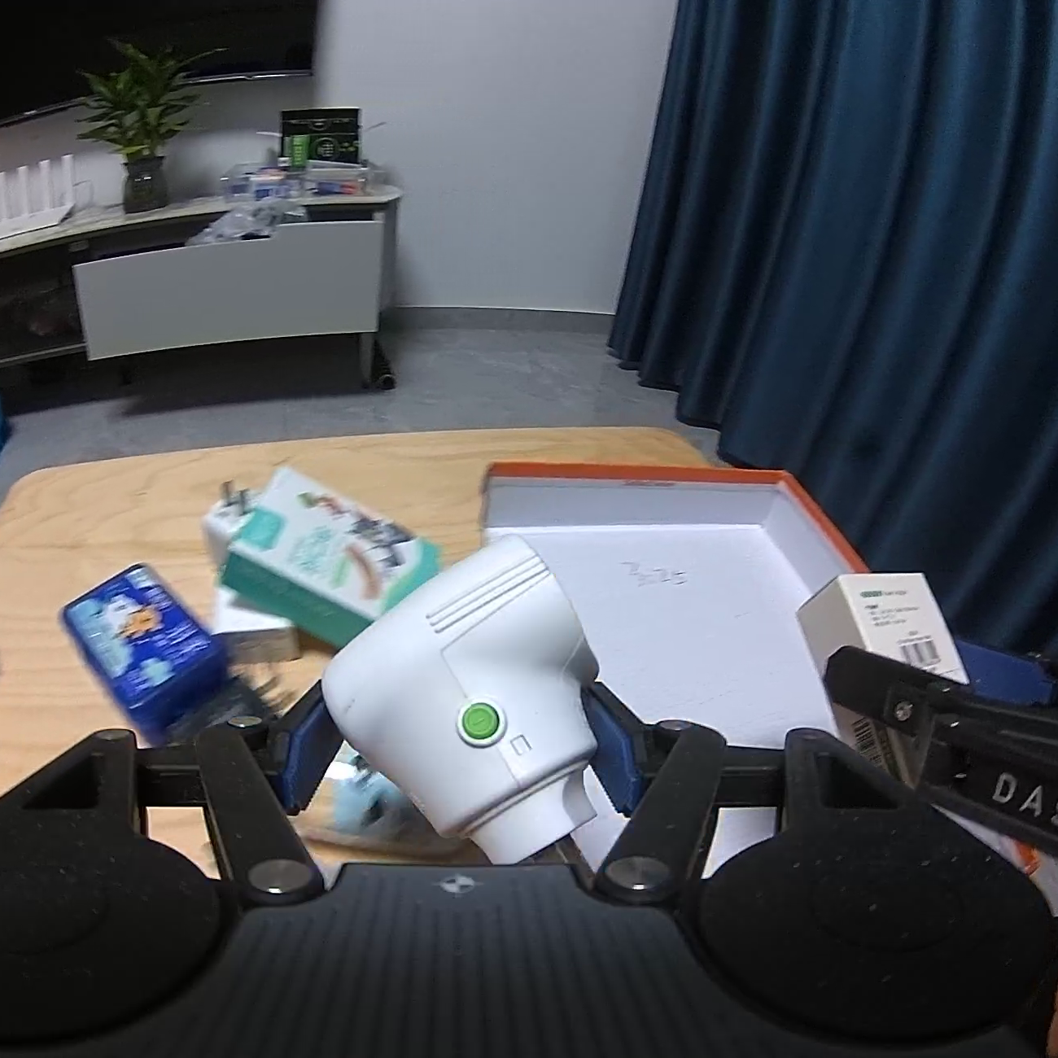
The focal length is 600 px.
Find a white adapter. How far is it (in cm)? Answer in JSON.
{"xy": [457, 692], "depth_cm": 11.4}
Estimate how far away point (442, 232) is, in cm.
122.1
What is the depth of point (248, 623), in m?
0.241
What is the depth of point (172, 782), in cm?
8.6
